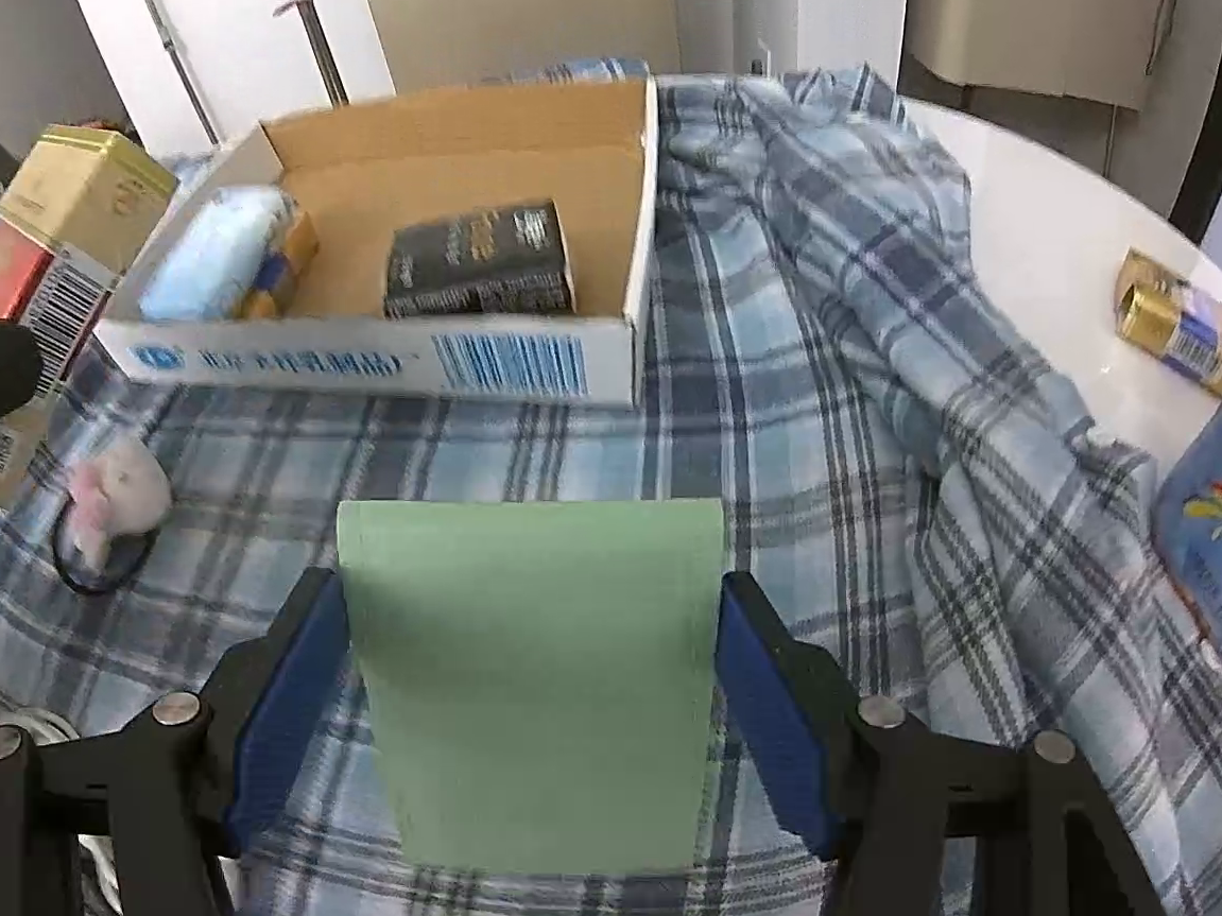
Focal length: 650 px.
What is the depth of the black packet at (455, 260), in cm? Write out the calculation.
Physical size ≈ 6.3 cm
Endpoints: (387, 262), (566, 258)
Size in the image = √((566 - 387)² + (262 - 258)²) = 179 px
Depth = focal length × physical size / size in the image = 650 × 6.3 / 179 = 22.9 cm
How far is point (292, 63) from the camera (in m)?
1.476
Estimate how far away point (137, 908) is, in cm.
4.0
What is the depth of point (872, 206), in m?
0.212
